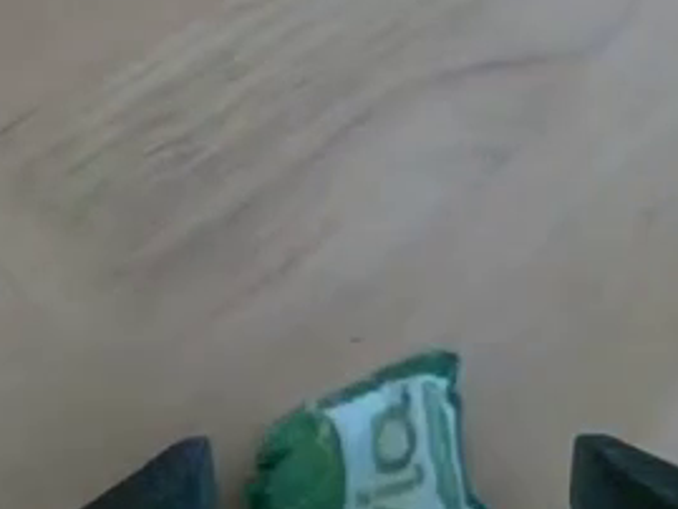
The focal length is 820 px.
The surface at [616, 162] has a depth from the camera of 13.0 cm.
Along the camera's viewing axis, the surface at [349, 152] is 11.9 cm out.
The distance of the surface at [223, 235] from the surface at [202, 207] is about 0.5 cm.
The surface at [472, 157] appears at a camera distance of 12.4 cm.
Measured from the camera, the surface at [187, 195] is 11.1 cm away.
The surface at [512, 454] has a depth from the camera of 11.4 cm.
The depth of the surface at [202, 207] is 11.1 cm.
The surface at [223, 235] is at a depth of 11.1 cm.
